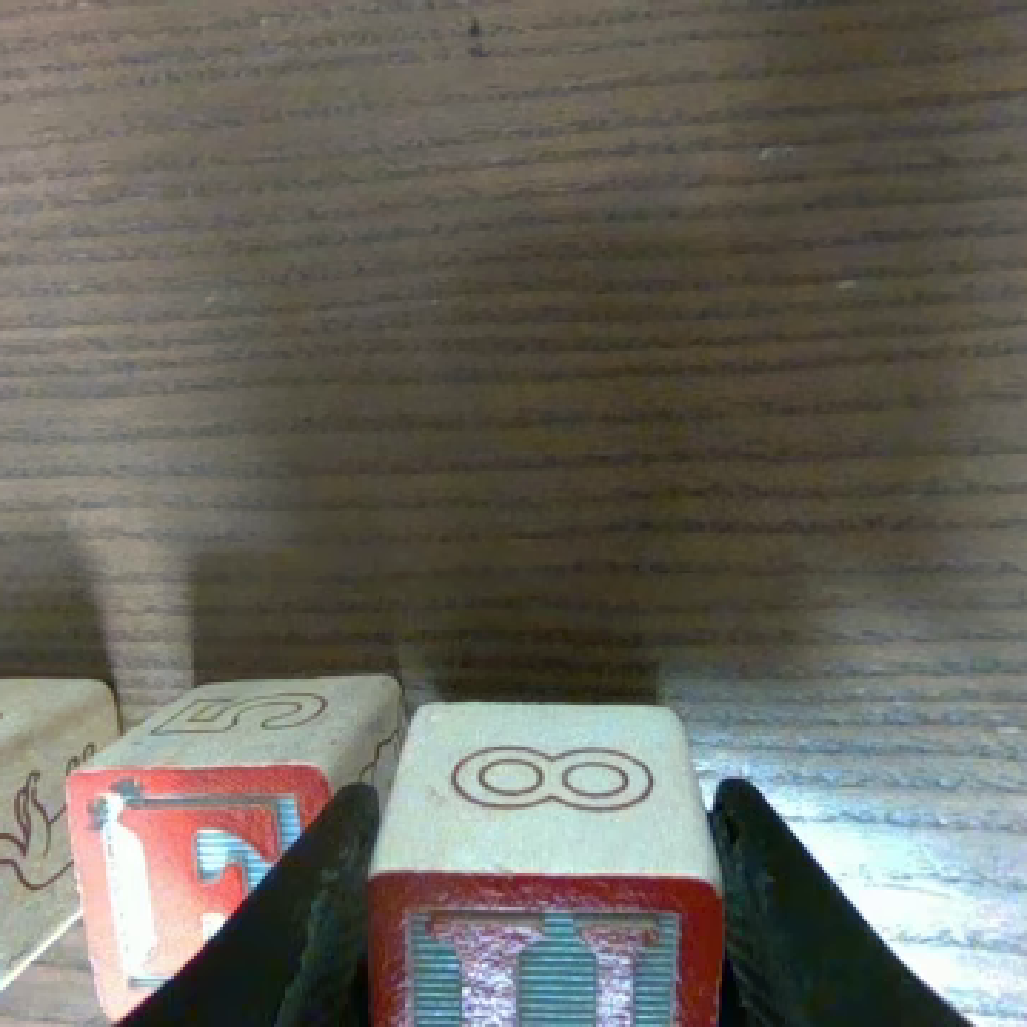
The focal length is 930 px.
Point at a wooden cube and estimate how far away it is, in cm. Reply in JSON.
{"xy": [546, 865], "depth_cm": 7.5}
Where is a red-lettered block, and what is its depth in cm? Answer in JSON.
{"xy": [203, 794], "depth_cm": 9.7}
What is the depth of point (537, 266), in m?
0.114
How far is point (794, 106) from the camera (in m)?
0.108
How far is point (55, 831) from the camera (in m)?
0.114
